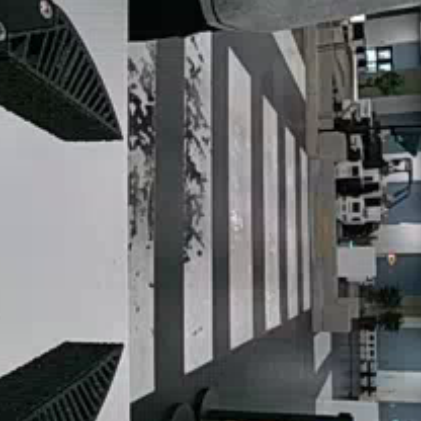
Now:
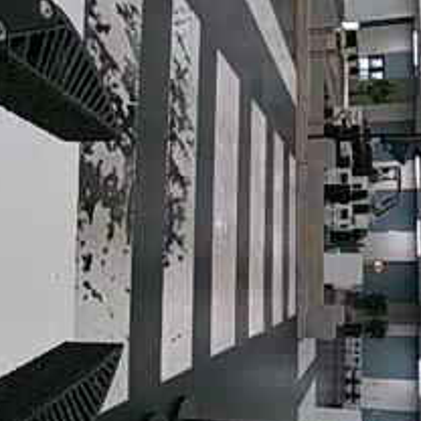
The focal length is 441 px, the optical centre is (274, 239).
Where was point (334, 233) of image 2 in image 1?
[347, 227]
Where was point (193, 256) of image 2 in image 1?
[211, 250]
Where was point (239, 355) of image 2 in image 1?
[258, 347]
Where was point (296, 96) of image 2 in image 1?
[305, 90]
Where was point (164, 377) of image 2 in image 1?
[188, 369]
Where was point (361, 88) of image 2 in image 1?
[369, 80]
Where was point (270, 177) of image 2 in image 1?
[282, 172]
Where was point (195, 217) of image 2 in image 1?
[212, 213]
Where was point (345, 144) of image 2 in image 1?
[355, 137]
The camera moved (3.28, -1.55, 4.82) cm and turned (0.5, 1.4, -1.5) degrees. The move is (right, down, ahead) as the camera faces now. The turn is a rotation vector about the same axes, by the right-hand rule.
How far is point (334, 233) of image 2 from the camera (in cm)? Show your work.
Same point in image 1: (347, 227)
Lens distortion: small
With the camera's turn undone = (347, 227) rotated by (-0.5, -1.4, 1.5) degrees = (336, 233)
Disparity in x = 336 - 334 = 2 px, too small to triangulate
Depth by eye: about 991.0 cm
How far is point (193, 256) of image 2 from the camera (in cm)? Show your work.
Same point in image 1: (211, 250)
Lens distortion: small
With the camera's turn undone = (211, 250) rotated by (-0.5, -1.4, 1.5) degrees = (200, 252)
Disparity in x = 200 - 193 = 7 px, too small to triangulate
Depth by eye: about 279.7 cm
